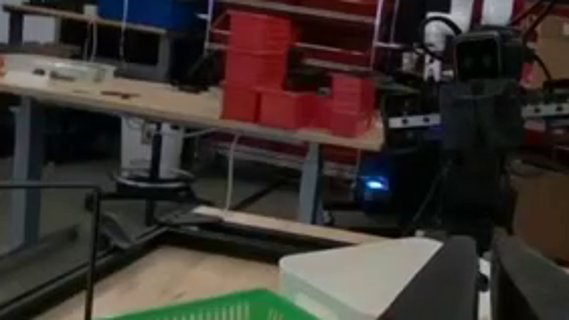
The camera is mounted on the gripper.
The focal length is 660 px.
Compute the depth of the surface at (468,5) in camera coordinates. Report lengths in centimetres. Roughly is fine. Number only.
226
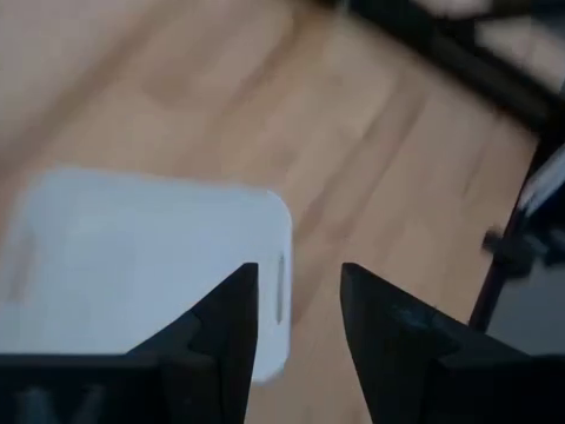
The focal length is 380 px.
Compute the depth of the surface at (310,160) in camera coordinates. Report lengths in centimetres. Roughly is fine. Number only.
43
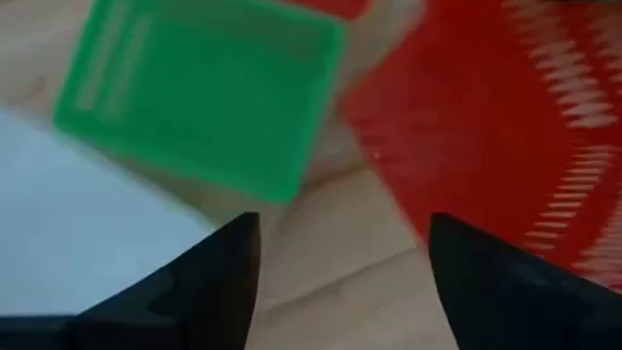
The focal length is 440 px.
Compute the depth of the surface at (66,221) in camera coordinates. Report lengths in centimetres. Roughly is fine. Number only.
26
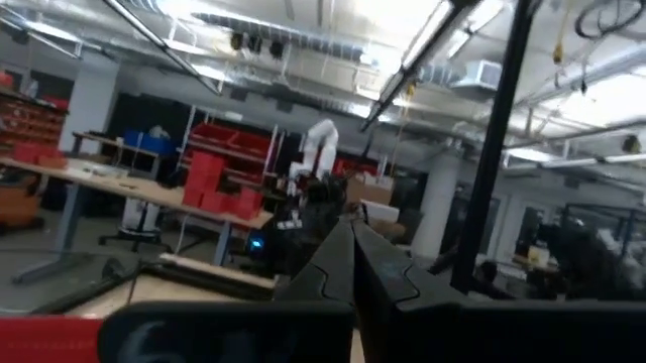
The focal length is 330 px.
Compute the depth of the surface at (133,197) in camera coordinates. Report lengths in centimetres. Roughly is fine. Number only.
218
